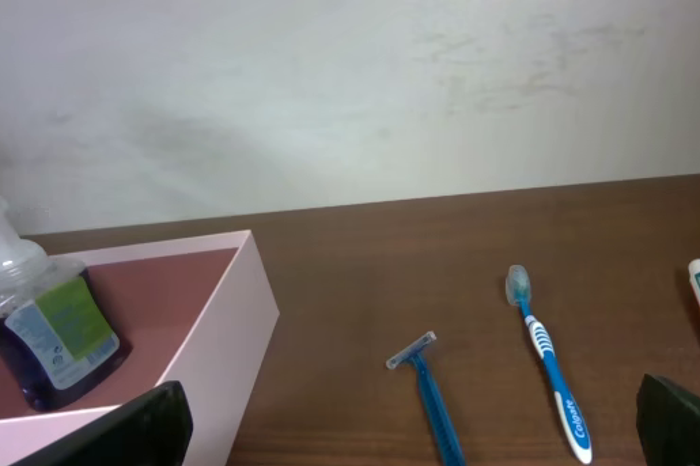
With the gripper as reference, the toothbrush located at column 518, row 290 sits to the right.
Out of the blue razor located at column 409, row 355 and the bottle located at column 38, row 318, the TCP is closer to the blue razor.
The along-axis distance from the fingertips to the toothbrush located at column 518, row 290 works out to twenty-six centimetres.
